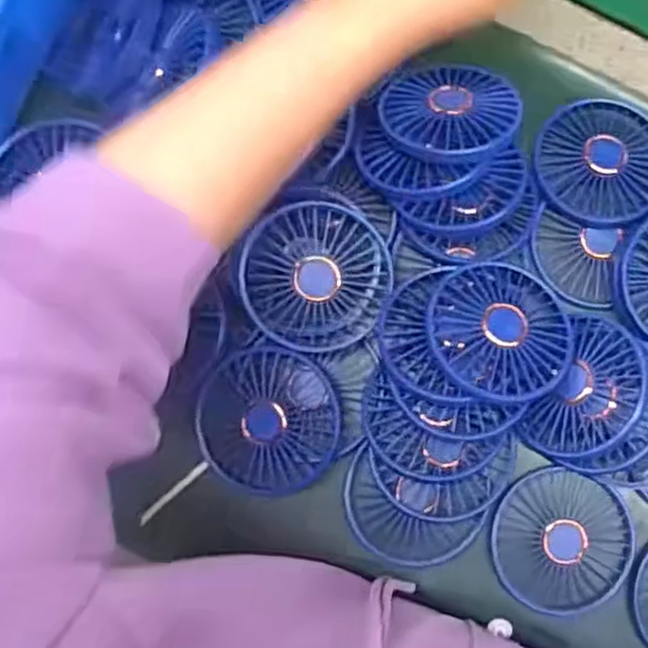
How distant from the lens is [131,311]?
33.3 centimetres

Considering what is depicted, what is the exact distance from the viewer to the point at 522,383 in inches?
15.42

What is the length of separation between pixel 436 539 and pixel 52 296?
0.832 ft

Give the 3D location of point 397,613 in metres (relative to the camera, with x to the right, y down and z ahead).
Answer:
(0.037, 0.135, 0.335)

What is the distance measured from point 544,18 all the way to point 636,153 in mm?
110

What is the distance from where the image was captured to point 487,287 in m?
0.42

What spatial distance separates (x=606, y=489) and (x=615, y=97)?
0.831 ft

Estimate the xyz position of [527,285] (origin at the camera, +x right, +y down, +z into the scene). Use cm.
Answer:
(12.5, -2.3, 41.9)

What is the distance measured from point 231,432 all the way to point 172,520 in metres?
0.07

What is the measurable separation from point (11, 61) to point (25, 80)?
2.7 cm

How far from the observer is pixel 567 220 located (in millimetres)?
436

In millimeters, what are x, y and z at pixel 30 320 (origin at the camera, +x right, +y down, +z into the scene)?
(-105, -1, 308)

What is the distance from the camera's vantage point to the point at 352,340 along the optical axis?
0.45 m

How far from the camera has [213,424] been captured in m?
0.46

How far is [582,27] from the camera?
0.46 meters

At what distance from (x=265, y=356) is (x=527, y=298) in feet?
0.53

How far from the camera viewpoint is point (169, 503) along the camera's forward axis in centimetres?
47.1

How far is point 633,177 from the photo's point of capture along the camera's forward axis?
42.3 centimetres
